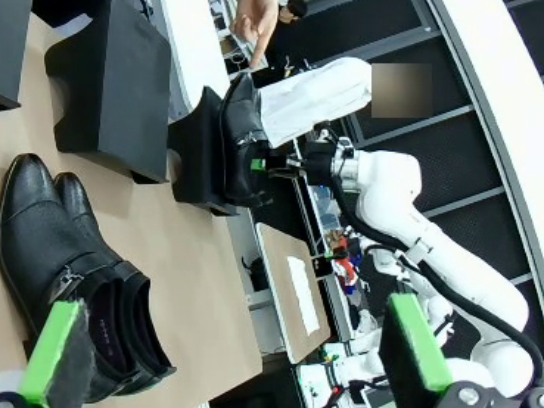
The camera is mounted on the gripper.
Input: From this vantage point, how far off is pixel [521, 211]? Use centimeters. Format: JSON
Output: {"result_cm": 380.8}
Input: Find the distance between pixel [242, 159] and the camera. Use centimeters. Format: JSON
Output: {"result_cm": 105.7}
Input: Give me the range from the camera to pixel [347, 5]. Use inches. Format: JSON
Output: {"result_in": 173.3}
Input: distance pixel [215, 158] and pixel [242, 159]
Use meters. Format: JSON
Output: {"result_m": 0.058}
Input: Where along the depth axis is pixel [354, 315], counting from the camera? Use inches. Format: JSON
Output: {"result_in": 169.6}
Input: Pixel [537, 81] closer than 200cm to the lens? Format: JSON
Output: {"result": false}
